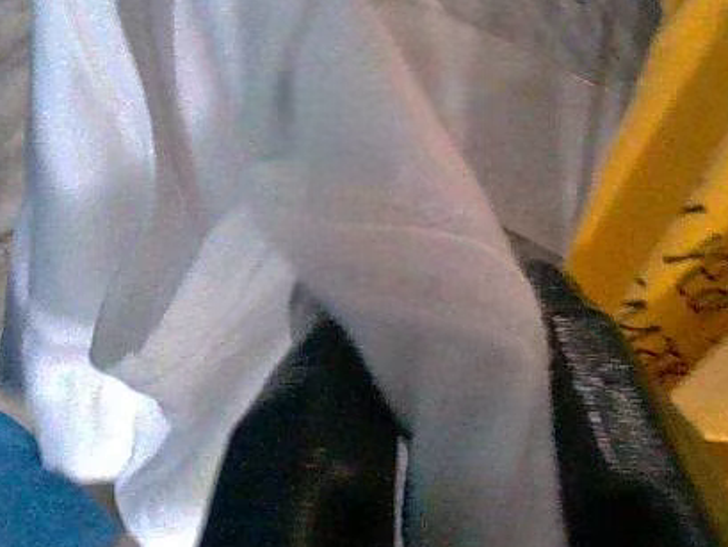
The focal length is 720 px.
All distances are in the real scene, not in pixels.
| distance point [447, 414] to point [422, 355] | 0.5 centimeters |
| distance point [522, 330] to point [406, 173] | 1.7 centimeters |
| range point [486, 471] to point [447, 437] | 0.4 centimeters |
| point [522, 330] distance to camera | 6.3 centimeters |
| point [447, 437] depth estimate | 6.3 centimeters |
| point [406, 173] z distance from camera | 6.5 centimeters |
